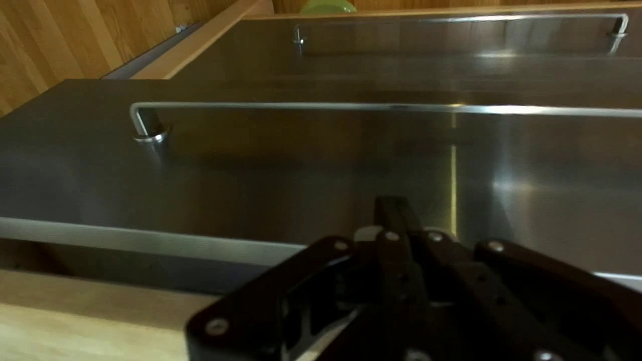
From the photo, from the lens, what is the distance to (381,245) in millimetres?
121

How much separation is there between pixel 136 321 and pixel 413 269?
166 millimetres

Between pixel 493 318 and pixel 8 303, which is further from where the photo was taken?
pixel 8 303

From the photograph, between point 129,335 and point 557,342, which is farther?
point 129,335

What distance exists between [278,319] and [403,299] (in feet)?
0.102

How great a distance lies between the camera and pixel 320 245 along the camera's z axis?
0.392 ft

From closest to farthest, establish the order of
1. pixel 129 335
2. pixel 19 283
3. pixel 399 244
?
pixel 399 244 < pixel 129 335 < pixel 19 283

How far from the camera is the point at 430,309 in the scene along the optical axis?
0.280 feet

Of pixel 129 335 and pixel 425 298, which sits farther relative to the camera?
pixel 129 335

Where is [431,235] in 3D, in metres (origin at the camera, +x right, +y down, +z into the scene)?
(0.037, 0.018, 0.128)

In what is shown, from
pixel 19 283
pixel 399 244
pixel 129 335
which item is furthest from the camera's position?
pixel 19 283

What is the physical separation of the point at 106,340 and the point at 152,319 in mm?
34

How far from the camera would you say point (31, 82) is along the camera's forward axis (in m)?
1.285

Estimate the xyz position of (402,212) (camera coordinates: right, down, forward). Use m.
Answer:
(0.032, 0.012, 0.148)

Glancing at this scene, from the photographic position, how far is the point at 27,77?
1.276m

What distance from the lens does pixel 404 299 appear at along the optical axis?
8.8 centimetres

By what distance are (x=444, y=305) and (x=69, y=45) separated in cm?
143.3

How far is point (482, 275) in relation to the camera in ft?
0.321

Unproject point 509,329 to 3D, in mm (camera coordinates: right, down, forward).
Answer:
(38, 30, 76)

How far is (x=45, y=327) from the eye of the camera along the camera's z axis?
21.0cm

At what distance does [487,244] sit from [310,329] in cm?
6.3

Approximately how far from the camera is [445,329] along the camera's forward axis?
8.6 cm

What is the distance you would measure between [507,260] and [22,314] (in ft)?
0.835
